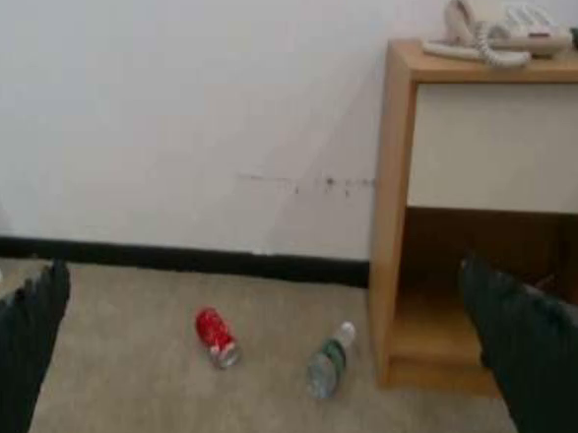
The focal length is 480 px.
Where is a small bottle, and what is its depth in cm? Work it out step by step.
Location: (329, 365)
Edges: (315, 396), (347, 321)
Size in pixels = sqrt((347 - 315)^2 + (396 - 321)^2) = 82 px
Physical size ≈ 16.9 cm
Distance from the camera = focal length * physical size / size in pixels = 480 * 16.9 / 82 = 98.9 cm
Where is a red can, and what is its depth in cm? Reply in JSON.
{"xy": [215, 336], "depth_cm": 99.6}
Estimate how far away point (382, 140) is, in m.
1.01
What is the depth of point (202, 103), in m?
1.12
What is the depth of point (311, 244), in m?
1.19
